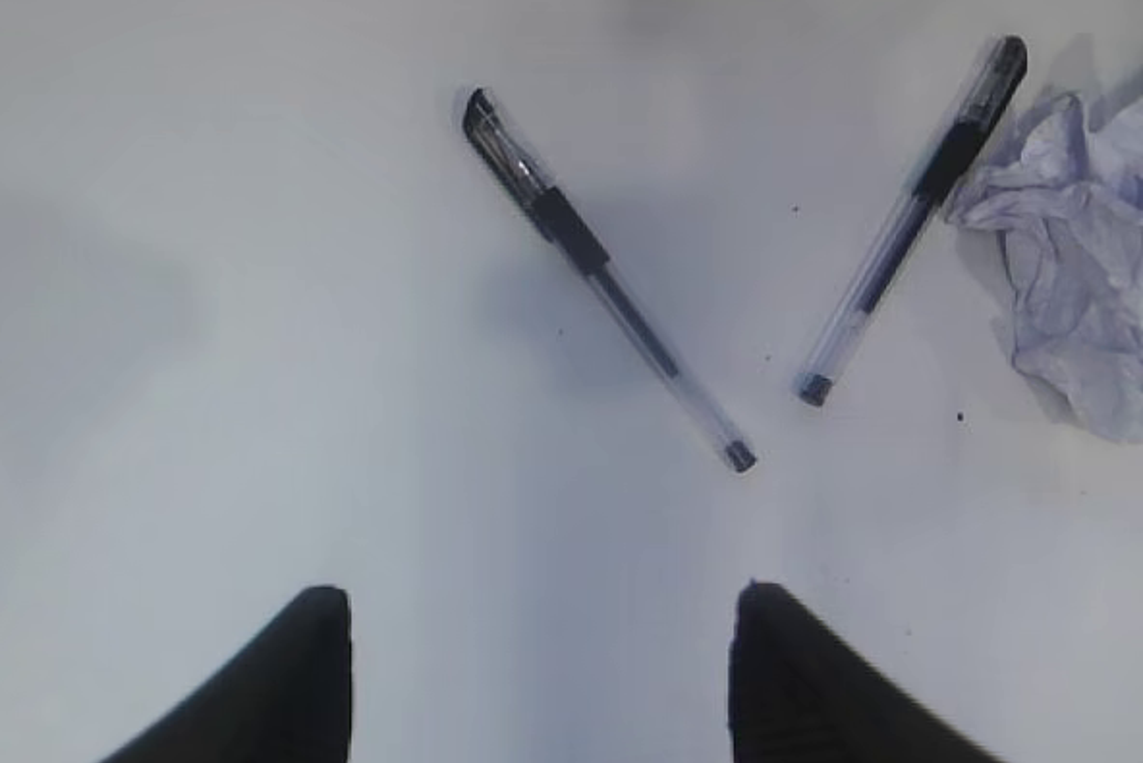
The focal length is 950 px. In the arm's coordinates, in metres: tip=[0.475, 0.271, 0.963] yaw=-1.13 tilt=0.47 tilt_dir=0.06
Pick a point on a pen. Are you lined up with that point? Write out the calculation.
Pen: at (514, 165)
Where the gripper would land: (427, 537)
Gap right in the image ≈ 0.025 m
Gap up in the image ≈ 0.121 m
Image right, in the arm's axes = (cos(yaw), sin(yaw)) = (cos(-1.13), sin(-1.13)) = (0.427, -0.904)
Image up, in the arm's axes = (-sin(yaw), cos(yaw)) = (0.904, 0.427)
Move = gap right * image right + gap up * image up = 0.025 * (0.427, -0.904) + 0.121 * (0.904, 0.427) = (0.120, 0.029) m
Goal = tip + move = (0.475, 0.271) + (0.120, 0.029) = (0.595, 0.300) m
Length of the move = sqrt(0.120^2 + 0.029^2) = 0.123 m
Lined up (within 0.02 m)? 0.123 >= 0.02, so no
